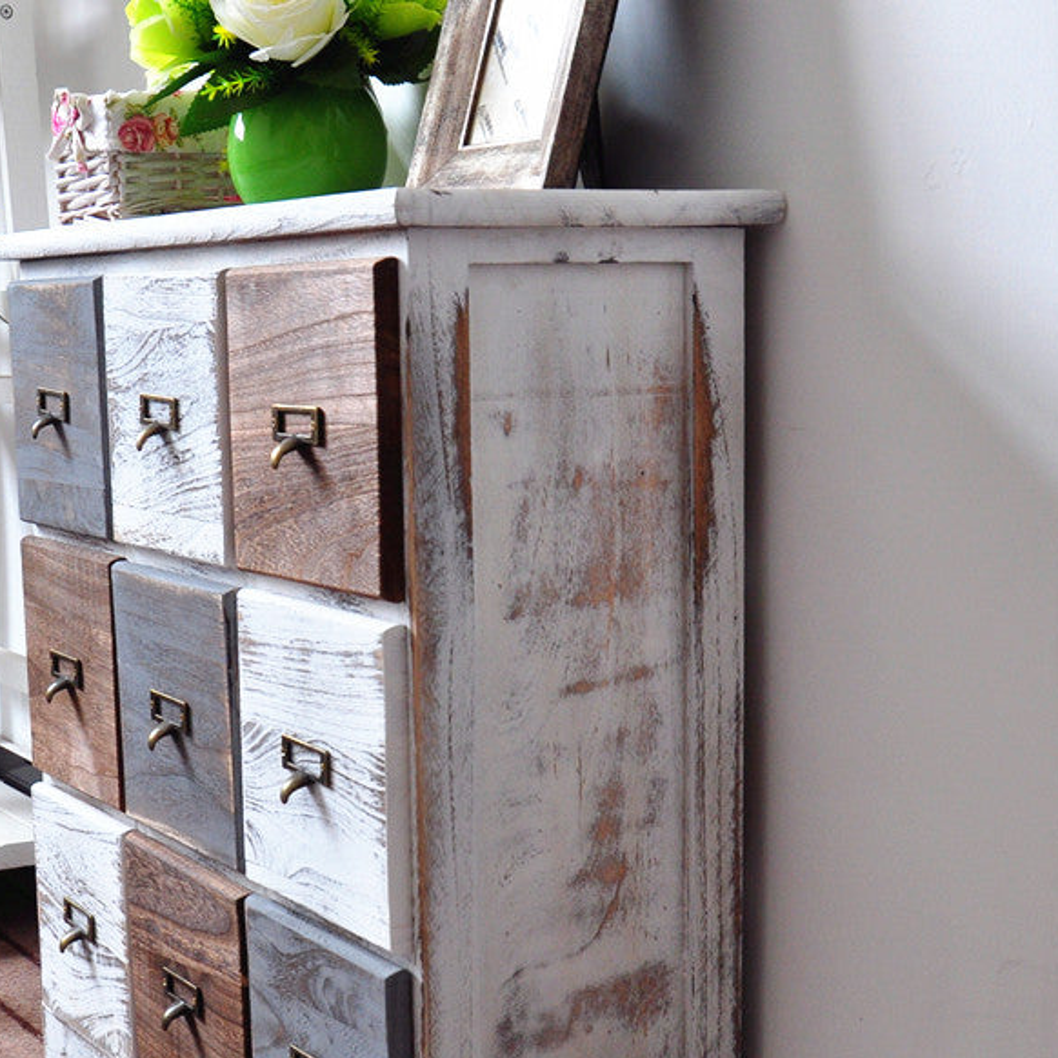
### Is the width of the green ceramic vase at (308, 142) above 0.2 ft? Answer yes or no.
yes

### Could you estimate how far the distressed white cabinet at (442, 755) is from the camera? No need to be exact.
~6 ft

